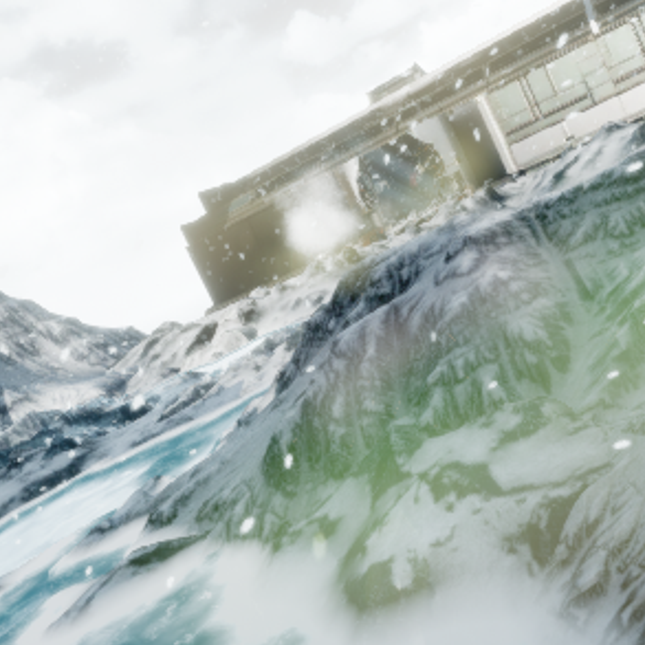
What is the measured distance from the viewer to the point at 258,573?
5267 mm

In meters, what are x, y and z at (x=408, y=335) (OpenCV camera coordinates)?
(0.73, 0.09, 5.76)

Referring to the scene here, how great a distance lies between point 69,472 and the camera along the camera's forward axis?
1275cm

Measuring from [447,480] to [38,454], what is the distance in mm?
11690

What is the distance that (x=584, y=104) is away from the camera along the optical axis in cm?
1969

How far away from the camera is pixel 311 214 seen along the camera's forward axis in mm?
26119

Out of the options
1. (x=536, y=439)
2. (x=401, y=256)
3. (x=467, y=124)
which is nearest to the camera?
(x=536, y=439)

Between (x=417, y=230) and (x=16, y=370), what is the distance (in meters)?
15.6

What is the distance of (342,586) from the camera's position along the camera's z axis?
14.1 feet

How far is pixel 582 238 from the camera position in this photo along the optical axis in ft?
18.5

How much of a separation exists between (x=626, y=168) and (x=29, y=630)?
655cm

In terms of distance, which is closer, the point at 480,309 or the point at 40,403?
the point at 480,309

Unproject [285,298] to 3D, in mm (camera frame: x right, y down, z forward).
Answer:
(-1040, -819, 22036)

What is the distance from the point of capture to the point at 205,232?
97.3ft

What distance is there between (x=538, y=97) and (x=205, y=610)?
18.9m

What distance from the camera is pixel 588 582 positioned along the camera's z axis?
312 centimetres

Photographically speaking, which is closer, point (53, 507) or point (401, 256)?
point (401, 256)

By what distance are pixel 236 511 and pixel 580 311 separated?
128 inches

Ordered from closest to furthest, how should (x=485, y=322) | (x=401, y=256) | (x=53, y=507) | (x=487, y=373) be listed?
1. (x=487, y=373)
2. (x=485, y=322)
3. (x=401, y=256)
4. (x=53, y=507)

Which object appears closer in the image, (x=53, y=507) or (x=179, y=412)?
(x=53, y=507)

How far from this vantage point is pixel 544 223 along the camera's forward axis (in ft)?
20.7

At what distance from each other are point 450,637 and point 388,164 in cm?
3171

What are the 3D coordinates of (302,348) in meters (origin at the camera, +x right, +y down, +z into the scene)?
(-0.20, 0.30, 8.94)
